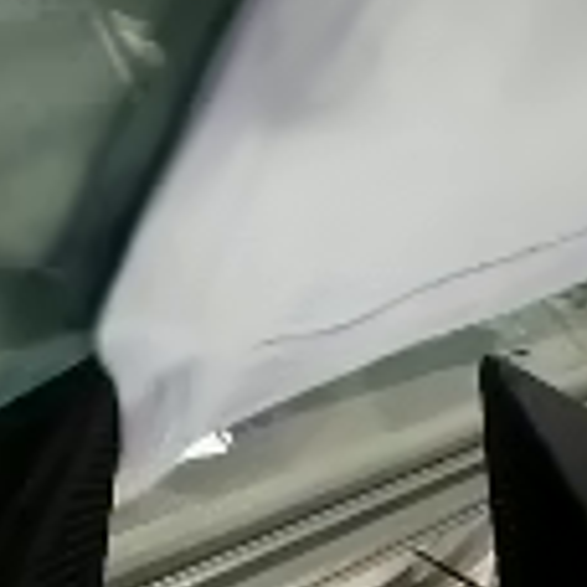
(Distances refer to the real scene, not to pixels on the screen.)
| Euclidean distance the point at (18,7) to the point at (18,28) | 0.3cm |
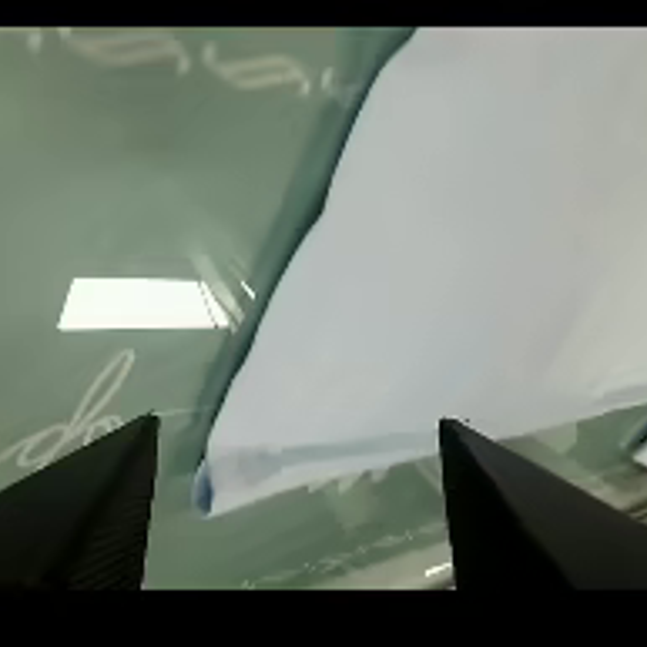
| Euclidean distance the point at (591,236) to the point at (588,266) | 2.0cm |
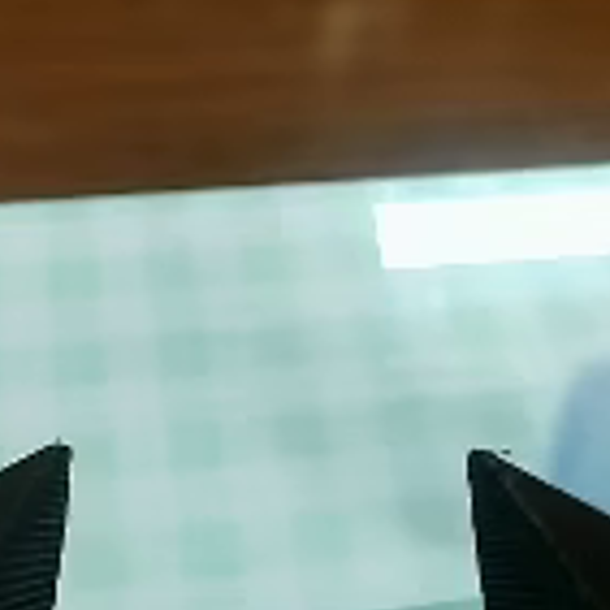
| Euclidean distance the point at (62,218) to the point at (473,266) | 33.6cm |
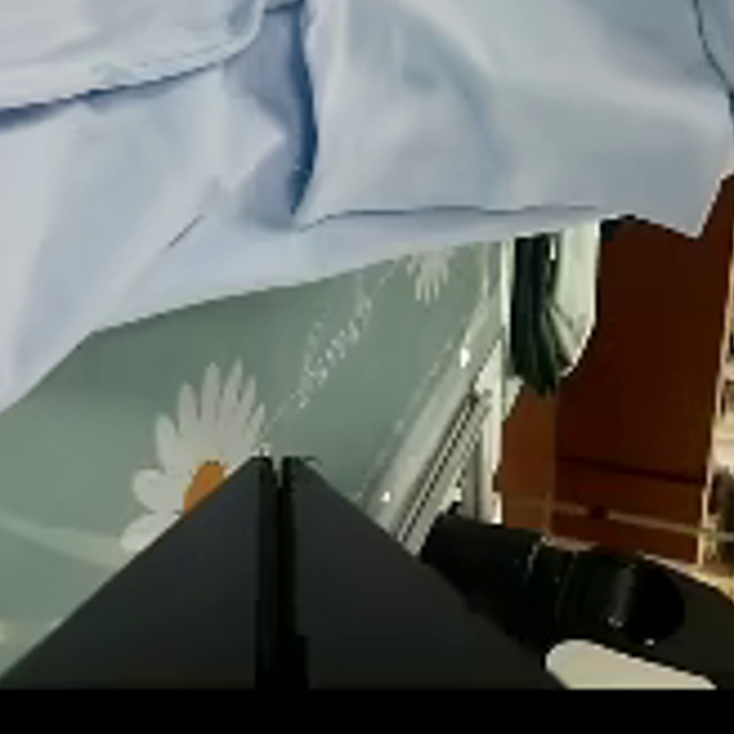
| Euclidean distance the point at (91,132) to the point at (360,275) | 25.7cm |
